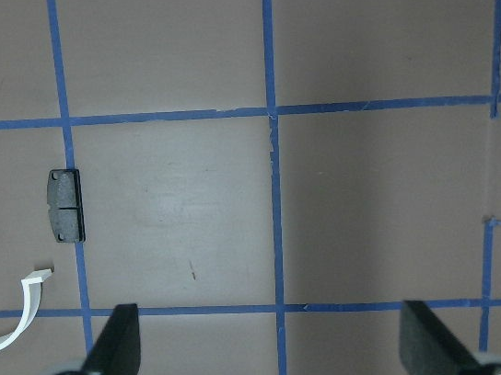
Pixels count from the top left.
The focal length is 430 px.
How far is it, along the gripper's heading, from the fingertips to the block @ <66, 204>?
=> 33.9 centimetres.
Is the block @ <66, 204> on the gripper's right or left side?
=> Left.
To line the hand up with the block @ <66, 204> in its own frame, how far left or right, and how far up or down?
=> Left by 21.2 centimetres, down by 3.6 centimetres.
